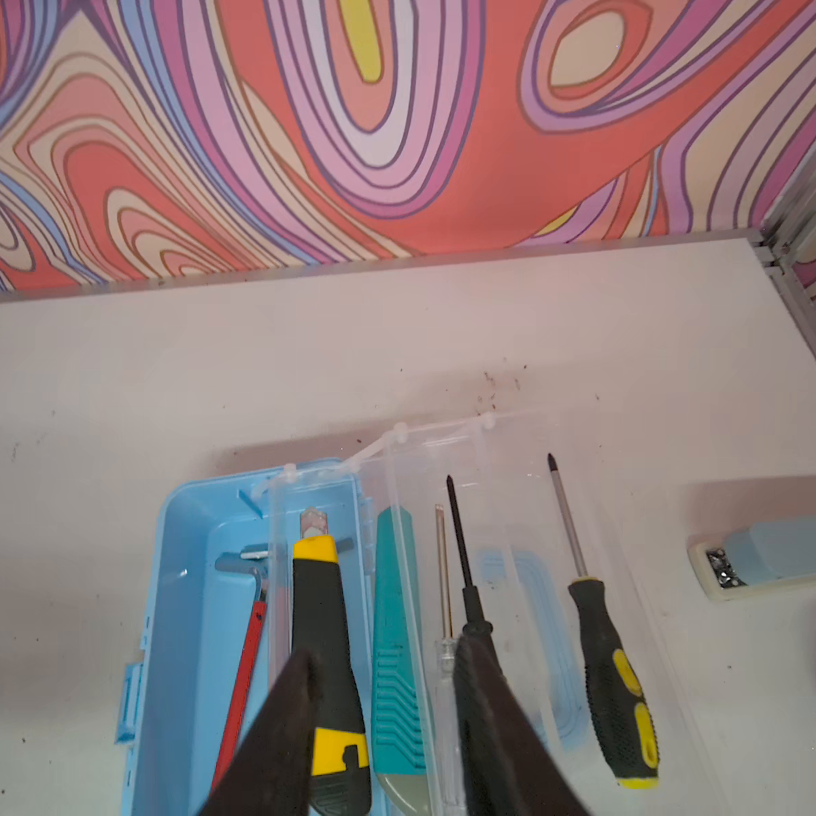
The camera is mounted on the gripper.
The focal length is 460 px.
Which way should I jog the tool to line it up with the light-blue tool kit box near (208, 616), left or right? left
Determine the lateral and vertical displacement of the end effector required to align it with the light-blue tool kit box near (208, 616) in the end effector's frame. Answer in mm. 137 mm to the left, 227 mm down
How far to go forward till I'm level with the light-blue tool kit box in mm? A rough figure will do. 204 mm
